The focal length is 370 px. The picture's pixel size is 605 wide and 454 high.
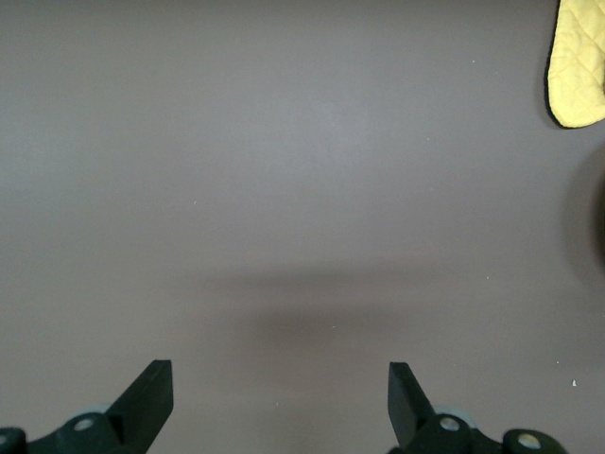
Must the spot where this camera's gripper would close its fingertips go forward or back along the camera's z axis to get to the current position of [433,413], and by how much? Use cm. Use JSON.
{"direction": "back", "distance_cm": 4.9}

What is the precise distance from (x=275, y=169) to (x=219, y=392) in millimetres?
377

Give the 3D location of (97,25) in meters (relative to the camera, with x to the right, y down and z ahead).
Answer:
(-0.314, -0.311, 0.549)

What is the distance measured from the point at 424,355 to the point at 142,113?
583mm

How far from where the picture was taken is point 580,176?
0.545 metres

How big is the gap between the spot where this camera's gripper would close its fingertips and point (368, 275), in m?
0.422

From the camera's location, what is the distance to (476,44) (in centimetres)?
53.1

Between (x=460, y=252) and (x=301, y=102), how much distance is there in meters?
0.335

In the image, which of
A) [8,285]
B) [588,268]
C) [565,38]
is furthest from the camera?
[8,285]

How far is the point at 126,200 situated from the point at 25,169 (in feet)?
0.554

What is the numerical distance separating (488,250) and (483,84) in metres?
0.248

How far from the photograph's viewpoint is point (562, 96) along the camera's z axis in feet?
1.725

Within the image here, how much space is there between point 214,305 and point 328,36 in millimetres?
447

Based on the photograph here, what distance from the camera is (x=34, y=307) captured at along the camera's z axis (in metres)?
0.602

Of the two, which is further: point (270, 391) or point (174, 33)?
point (270, 391)

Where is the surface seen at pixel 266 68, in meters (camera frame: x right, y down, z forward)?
(-0.059, -0.243, 0.547)

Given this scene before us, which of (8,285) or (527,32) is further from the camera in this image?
(8,285)

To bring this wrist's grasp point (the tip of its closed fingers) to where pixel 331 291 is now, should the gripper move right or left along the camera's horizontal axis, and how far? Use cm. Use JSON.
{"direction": "right", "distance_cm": 5.1}

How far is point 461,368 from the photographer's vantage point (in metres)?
0.585

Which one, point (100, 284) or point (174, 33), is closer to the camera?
point (174, 33)

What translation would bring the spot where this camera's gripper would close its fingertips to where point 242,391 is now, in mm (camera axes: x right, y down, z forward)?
(-93, 202, 437)

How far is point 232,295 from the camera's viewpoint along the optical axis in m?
0.583

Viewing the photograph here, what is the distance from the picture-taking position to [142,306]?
1.949ft

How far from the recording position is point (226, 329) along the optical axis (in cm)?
59.0

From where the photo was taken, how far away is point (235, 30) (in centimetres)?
54.2

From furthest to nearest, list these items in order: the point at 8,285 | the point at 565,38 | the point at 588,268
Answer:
1. the point at 8,285
2. the point at 588,268
3. the point at 565,38

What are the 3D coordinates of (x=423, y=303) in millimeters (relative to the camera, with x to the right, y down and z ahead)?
(186, 113, 575)
